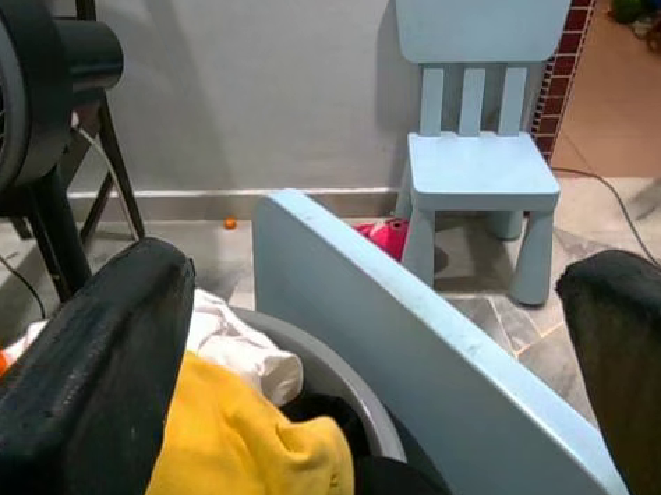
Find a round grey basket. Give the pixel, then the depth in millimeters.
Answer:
(350,395), 400 millimeters

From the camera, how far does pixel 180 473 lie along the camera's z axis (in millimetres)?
243

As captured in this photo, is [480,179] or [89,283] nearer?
[89,283]

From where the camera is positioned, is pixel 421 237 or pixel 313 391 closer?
pixel 313 391

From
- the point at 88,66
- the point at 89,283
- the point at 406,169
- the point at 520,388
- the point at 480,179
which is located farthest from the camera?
the point at 406,169

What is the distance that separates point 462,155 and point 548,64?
0.978 feet

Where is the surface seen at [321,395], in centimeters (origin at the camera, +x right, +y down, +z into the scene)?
(-0.7, 10.6, 40.8)

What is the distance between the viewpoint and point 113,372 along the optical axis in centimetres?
6.7

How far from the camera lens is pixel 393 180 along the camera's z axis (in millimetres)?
1498

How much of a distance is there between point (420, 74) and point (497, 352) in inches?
42.57

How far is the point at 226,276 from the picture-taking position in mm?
1378

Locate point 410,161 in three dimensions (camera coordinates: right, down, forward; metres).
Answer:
(0.175, -0.190, 1.250)

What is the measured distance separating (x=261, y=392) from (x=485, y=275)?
43.17 inches

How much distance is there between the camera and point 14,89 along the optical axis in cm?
50.9

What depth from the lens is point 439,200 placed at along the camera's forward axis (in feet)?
3.768

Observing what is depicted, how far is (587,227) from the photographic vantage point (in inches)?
59.42

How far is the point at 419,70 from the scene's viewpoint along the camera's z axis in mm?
1318

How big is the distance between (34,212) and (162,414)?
0.745 meters
